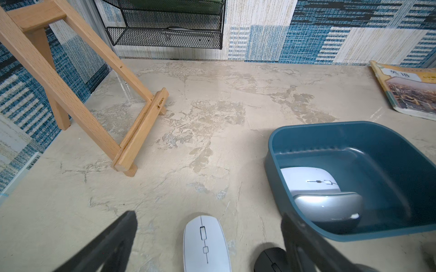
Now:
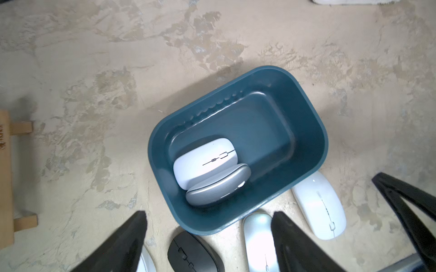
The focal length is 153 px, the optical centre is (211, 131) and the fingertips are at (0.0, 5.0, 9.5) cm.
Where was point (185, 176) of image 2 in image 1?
[291, 183]
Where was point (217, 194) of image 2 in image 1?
[328, 211]
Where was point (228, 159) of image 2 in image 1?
[333, 188]
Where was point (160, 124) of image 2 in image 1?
[279, 129]
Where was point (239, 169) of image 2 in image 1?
[351, 194]
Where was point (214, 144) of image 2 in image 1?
[317, 169]
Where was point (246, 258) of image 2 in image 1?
out of view
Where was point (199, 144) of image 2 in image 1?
[301, 166]
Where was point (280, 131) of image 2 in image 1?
[386, 191]
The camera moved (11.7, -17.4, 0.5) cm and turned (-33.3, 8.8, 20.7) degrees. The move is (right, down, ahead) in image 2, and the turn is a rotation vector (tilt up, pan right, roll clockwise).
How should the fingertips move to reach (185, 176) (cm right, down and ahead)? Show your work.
In image 1: (291, 183)
Lens distortion: small
Without the rotation = (291, 183) rotated by (33.3, -8.8, -20.7) degrees = (261, 66)
Disparity in y = 66 - 176 = -110 px
Pixels from centre = 66 - 131 = -65 px
Depth = (focal length · move down - pixels from centre · move ahead) / disparity = (153 · (-17.4) - (-65) · 0.5) / (-110) = (-2662.2 - (-32.5)) / (-110) = -2629.7 / (-110) = 23.9 cm
Right of the camera ≈ -3.9 cm
Down from the camera ≈ 6.6 cm
From the fingertips = (right, down, depth) - fingertips = (-3.9, 6.6, 23.9) - (0.0, 5.0, 9.5) = (-3.9, 1.6, 14.4) cm
Between the fingers? no
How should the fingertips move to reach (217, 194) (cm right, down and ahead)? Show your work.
In image 1: (328, 211)
Lens distortion: small
Without the rotation = (328, 211) rotated by (33.3, -8.8, -20.7) degrees = (293, 79)
Disparity in y = 79 - 194 = -115 px
Pixels from centre = 79 - 131 = -52 px
Depth = (focal length · move down - pixels from centre · move ahead) / disparity = (153 · (-17.4) - (-52) · 0.5) / (-115) = (-2662.2 - (-26)) / (-115) = -2636.2 / (-115) = 22.9 cm
Right of the camera ≈ 1.0 cm
Down from the camera ≈ 8.8 cm
From the fingertips = (right, down, depth) - fingertips = (1.0, 8.8, 22.9) - (0.0, 5.0, 9.5) = (1.0, 3.8, 13.4) cm
Between the fingers? no
